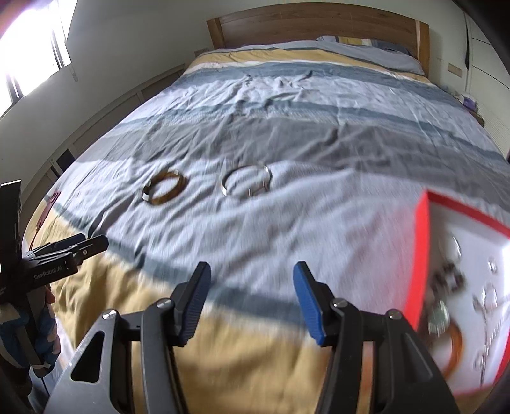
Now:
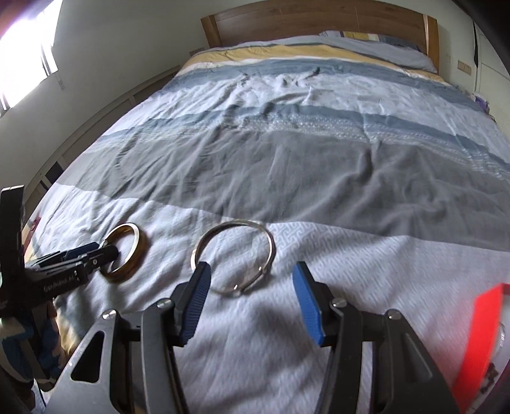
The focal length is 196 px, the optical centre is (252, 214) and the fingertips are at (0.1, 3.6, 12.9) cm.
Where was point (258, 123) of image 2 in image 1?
[260, 112]
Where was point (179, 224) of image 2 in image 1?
[209, 168]
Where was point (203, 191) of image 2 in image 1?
[225, 150]
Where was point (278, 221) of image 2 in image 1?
[273, 163]
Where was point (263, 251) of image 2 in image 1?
[264, 177]
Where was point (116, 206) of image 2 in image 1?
[153, 165]
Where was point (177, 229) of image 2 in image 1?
[208, 171]
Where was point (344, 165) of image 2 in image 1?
[317, 135]
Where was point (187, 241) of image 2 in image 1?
[216, 176]
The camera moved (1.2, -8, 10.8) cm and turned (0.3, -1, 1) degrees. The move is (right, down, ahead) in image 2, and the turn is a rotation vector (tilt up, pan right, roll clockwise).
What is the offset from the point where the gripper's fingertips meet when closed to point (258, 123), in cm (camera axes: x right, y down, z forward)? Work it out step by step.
In image 1: (260, 112)
Lens distortion: too large to triangulate
Estimated depth ≈ 29.0 cm
Right of the camera ≈ 0.9 cm
Down from the camera ≈ -14.6 cm
Offset = (right, down, depth) − fingertips = (0.9, -14.6, 29.0) − (0.1, 3.6, 12.9) = (0.8, -18.2, 16.1) cm
Between the fingers? no
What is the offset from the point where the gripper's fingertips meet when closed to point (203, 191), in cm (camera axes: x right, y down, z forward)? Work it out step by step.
In image 1: (225, 150)
Lens distortion: too large to triangulate
Estimated depth ≈ 21.1 cm
Right of the camera ≈ -5.4 cm
Down from the camera ≈ -2.6 cm
Offset = (right, down, depth) − fingertips = (-5.4, -2.6, 21.1) − (0.1, 3.6, 12.9) = (-5.5, -6.2, 8.2) cm
Between the fingers? no
